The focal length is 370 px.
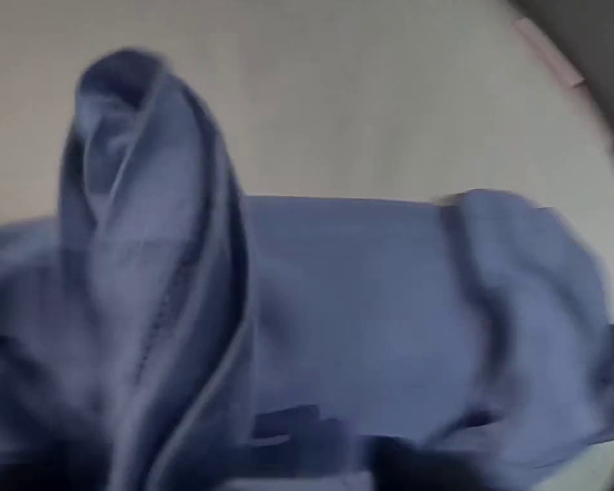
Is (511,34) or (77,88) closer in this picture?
(77,88)

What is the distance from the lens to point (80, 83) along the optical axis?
0.14m

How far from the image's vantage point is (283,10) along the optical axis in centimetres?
23.7

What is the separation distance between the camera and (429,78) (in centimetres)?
28.1

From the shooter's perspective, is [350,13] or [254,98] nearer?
[254,98]

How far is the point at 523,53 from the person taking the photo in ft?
1.74

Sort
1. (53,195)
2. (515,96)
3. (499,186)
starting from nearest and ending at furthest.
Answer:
(53,195) → (499,186) → (515,96)

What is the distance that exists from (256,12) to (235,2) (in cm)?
1.7

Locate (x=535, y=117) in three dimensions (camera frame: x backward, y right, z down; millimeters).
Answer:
(-382, 283, -158)

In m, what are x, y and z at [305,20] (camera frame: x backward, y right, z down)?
(-0.242, 0.005, -0.168)

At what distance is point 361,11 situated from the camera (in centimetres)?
29.0

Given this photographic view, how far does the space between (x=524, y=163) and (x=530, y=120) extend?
0.11 meters

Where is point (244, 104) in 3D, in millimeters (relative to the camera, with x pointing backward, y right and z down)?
(-176, -30, -72)

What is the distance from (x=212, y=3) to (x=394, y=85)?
0.453 ft

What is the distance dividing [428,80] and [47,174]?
28.0 cm

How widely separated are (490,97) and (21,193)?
39.2 cm

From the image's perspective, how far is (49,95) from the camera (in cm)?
13.2

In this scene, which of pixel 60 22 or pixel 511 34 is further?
pixel 511 34

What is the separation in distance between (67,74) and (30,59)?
0.090 feet

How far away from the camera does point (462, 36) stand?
0.39m

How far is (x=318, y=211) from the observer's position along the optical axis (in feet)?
0.55

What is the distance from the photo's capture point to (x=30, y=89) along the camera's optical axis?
0.422 feet

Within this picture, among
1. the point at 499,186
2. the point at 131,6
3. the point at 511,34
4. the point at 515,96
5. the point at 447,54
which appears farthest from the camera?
the point at 511,34
